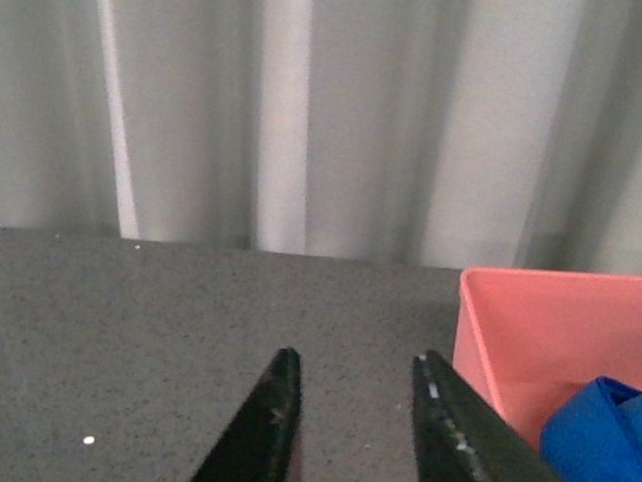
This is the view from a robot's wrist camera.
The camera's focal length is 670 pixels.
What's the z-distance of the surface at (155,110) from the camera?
57.7 centimeters
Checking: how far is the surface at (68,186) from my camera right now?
66.5 centimeters
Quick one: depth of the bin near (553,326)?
49.7 centimeters
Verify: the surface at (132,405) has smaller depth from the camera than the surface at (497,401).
no
